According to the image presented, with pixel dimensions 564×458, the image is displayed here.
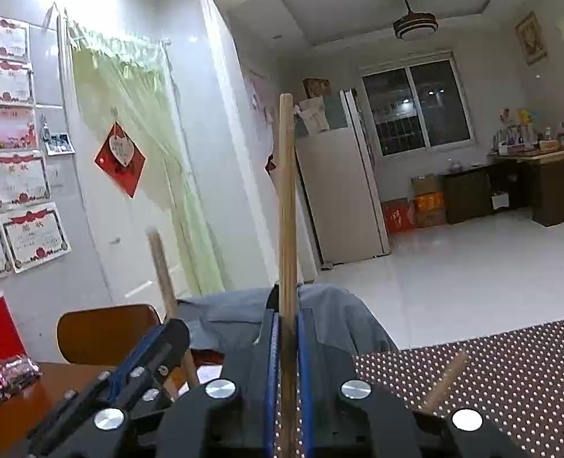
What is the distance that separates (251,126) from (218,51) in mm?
717

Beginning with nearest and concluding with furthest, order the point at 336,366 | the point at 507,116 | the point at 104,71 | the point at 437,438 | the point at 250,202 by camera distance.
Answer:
the point at 437,438 < the point at 336,366 < the point at 104,71 < the point at 250,202 < the point at 507,116

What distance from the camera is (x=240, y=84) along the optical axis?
9.496ft

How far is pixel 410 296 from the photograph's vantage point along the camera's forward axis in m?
2.619

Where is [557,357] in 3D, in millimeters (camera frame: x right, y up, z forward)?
(358, -167, 344)

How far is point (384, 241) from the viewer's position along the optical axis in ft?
13.419

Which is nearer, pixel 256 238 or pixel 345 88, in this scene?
pixel 256 238

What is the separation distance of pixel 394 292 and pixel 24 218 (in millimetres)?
2611

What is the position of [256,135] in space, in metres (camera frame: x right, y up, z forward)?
(-0.223, 0.814, 3.068)

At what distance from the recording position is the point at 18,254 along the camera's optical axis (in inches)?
46.95

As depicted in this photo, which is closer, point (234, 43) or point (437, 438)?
point (437, 438)

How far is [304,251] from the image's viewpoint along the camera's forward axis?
12.464 ft

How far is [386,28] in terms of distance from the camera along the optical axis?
4060 millimetres

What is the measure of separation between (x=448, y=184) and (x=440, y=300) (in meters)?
2.308

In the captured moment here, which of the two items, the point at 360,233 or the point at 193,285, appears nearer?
the point at 193,285

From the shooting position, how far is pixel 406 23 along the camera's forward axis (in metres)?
3.192

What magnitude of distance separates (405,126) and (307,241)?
2.108 m

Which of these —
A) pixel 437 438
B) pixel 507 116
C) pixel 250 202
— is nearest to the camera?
pixel 437 438

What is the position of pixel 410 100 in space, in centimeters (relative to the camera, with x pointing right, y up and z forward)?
(170.9, 171.4, 437.7)

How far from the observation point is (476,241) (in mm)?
3345

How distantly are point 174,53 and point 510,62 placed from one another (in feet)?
13.550

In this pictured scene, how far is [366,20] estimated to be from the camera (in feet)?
12.490

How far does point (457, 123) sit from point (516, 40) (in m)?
1.453
